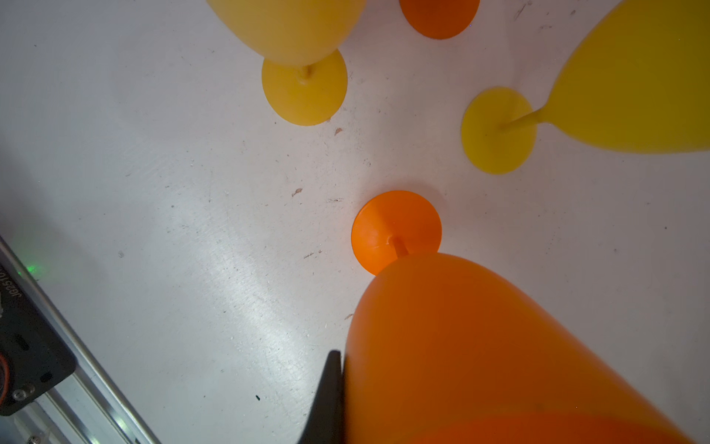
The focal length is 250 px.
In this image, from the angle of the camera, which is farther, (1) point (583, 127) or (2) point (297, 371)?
(2) point (297, 371)

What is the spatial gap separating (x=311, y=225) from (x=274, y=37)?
0.16 meters

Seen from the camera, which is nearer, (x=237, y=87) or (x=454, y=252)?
(x=237, y=87)

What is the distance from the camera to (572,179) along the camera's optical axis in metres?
0.25

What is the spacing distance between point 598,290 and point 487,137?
0.644 feet

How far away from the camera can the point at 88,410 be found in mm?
233

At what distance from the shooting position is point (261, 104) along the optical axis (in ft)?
0.73

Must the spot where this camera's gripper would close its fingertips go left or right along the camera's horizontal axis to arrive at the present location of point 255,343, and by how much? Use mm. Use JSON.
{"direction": "left", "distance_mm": 81}

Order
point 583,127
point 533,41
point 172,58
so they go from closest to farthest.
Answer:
point 583,127 → point 172,58 → point 533,41

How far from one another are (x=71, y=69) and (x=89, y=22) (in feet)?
0.13

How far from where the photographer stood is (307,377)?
9.71 inches

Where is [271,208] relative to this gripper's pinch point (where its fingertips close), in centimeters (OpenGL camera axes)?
(-6.2, 6.2, -13.6)

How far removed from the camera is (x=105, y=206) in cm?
21.9

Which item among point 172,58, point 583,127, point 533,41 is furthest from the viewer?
point 533,41

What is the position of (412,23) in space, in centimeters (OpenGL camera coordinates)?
(6.5, 16.7, -22.3)

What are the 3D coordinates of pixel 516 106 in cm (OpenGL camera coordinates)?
(16.8, 10.3, -23.6)

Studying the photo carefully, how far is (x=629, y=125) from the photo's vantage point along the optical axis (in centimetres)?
11.6

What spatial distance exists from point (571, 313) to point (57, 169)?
50.8 centimetres

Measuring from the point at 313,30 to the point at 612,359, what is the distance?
410 mm

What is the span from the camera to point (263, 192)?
0.23 meters

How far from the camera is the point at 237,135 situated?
222 millimetres

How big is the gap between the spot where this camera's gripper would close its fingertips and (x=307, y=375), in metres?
0.18

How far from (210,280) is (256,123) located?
14.1 cm

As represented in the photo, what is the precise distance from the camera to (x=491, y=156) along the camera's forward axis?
238 millimetres

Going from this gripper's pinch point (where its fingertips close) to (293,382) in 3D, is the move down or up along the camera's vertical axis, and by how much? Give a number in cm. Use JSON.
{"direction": "down", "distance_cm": 9.8}

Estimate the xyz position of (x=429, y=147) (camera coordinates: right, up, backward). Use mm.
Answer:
(84, 66, -236)
